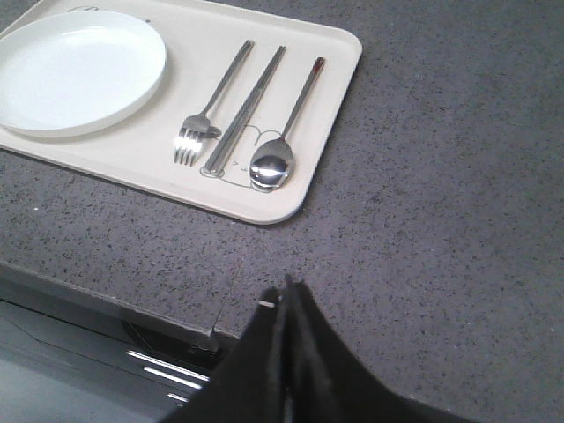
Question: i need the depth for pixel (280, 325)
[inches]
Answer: Pixel (280, 325) sits about 3.6 in away.

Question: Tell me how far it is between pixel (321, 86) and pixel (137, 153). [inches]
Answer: My estimate is 7.6 in.

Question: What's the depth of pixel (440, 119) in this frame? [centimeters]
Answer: Pixel (440, 119) sits about 41.4 cm away.

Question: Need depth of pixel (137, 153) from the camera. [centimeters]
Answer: It's about 39.3 cm away.

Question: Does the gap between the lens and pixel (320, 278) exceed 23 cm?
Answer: Yes

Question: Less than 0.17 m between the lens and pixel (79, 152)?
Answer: No

